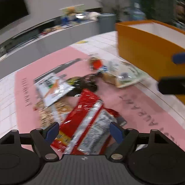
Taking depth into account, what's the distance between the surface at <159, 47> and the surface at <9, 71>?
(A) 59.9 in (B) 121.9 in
(A) 59.9 in
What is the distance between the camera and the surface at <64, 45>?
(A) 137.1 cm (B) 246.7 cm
(A) 137.1 cm
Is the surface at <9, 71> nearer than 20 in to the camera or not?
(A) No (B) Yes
(A) No
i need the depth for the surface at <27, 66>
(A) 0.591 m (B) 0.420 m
(B) 0.420 m
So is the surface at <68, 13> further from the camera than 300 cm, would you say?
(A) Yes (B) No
(B) No
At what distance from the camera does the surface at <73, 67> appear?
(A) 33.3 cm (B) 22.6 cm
(A) 33.3 cm
